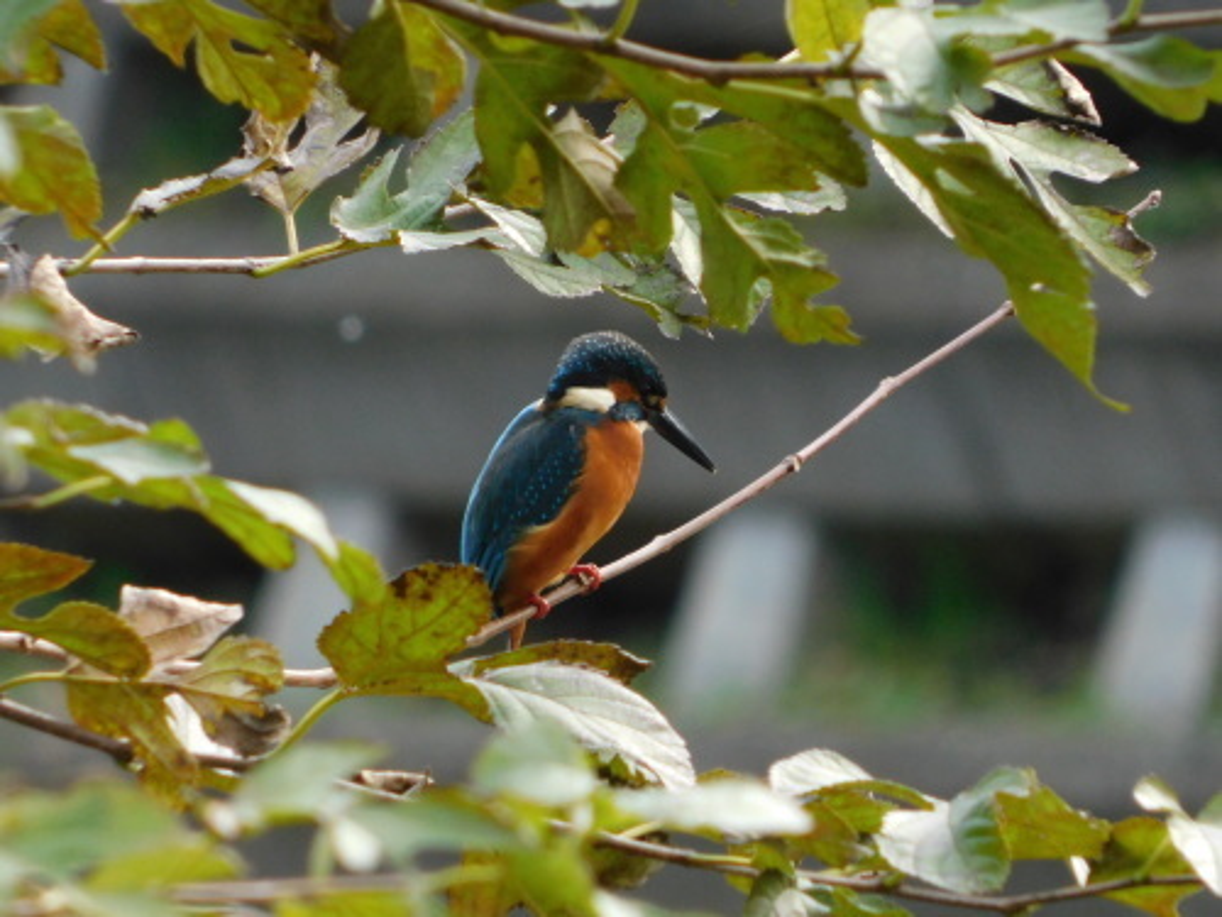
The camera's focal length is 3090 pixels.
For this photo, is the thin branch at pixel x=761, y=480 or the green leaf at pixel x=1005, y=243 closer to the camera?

The green leaf

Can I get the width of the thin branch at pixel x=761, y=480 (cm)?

0.6 cm

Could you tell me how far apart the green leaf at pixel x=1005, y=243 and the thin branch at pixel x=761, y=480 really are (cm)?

27.0 cm

